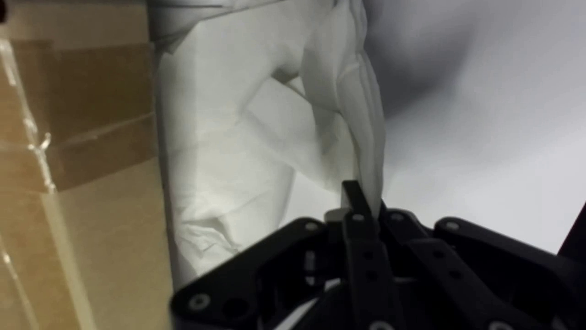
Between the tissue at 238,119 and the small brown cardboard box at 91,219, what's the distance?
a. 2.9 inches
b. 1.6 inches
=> a
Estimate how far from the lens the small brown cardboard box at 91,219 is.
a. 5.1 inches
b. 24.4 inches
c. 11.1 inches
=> a
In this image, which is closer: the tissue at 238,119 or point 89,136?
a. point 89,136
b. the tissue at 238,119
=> a
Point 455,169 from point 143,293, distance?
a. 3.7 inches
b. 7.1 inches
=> b
